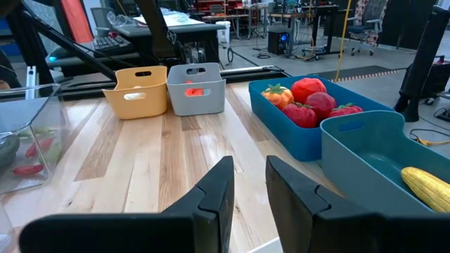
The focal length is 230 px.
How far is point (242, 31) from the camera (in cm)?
593.9
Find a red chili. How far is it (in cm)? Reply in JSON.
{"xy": [31, 169], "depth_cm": 34.0}
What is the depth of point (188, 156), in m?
0.404
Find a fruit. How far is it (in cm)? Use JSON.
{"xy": [430, 188], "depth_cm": 27.1}
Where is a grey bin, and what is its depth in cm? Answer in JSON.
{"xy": [202, 73], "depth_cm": 68.3}
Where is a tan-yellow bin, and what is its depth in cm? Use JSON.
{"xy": [136, 98], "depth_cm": 51.4}
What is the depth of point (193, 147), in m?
0.426
